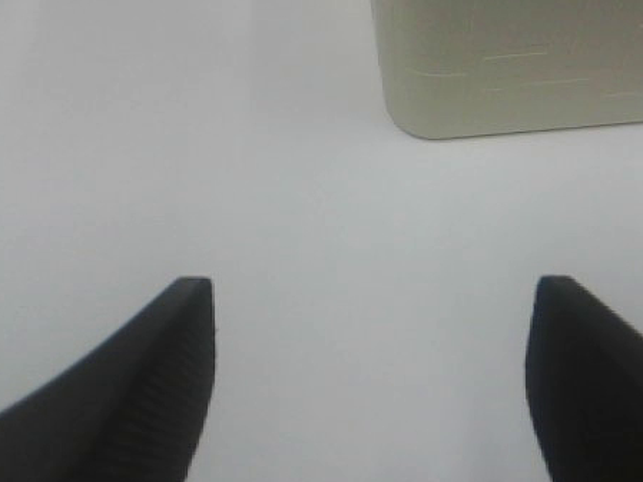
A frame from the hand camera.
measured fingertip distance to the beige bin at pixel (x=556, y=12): 28.9cm
